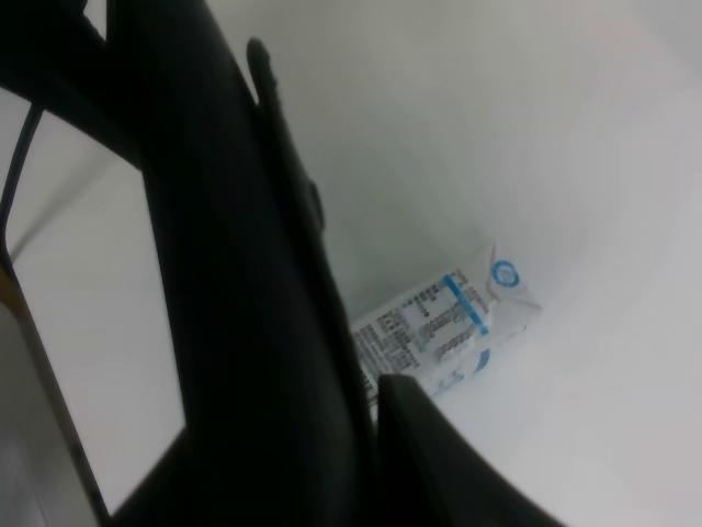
Depth to pixel column 624, row 473, please. [centimetres] Number only. 33.2
What distance is pixel column 674, row 147 from the camera at? [centimetres] Number only. 39.0
What's the distance to pixel column 554, row 49 from the camera position? [centimetres] Number only. 41.6
How far is pixel column 528, row 270 from me, looking through this camera? [centimetres] Number only. 36.9
How far from the camera would you say pixel column 456, row 170 is? [centimetres] Number only. 39.2
I'd like the distance from the camera to pixel column 376, row 240. [centimetres] Number only. 38.0
